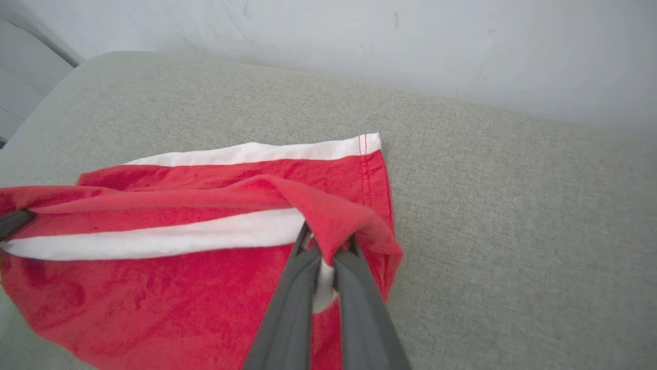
1. What's the range from the camera to the spot at (100, 43)? Round it.
59 cm
2. What's the range from the camera to the spot at (292, 47)? Round it.
39 cm
3. What's the range from the camera to the spot at (413, 303)? Round it.
16 cm
4. What's the range from the camera to the spot at (257, 85)? Round it.
30 cm
5. What's the range from the camera to the spot at (574, 206)? Round it.
18 cm
